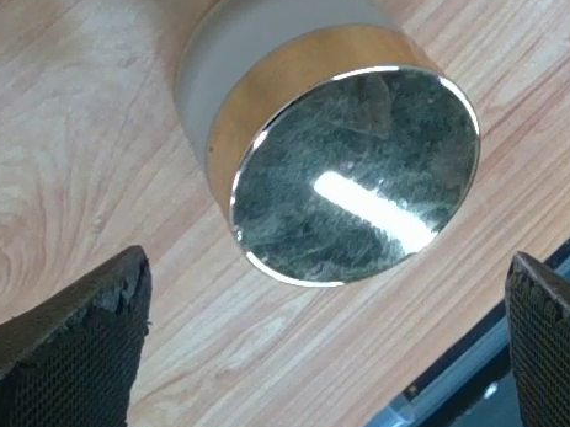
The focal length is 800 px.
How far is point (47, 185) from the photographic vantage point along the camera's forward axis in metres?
0.194

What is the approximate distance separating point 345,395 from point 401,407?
0.106ft

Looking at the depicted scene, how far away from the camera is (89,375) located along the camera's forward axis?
0.114 metres

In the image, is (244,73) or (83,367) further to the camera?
(244,73)

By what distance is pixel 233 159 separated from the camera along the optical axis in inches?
6.03

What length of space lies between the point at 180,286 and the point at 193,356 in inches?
1.19

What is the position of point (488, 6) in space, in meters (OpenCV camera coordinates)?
(0.053, -0.054, 0.203)

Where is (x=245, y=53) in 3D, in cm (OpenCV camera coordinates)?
(-0.8, -3.3, 16.2)

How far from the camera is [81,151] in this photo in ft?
0.626

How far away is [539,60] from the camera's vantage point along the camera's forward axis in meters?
0.220

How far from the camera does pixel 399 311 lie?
0.886 ft

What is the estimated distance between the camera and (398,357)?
0.285m

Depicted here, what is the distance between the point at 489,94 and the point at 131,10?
4.10 inches

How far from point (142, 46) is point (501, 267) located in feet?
0.503

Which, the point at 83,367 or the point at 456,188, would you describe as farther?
the point at 456,188

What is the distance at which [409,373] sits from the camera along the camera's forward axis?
294mm

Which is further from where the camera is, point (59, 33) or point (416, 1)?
point (416, 1)

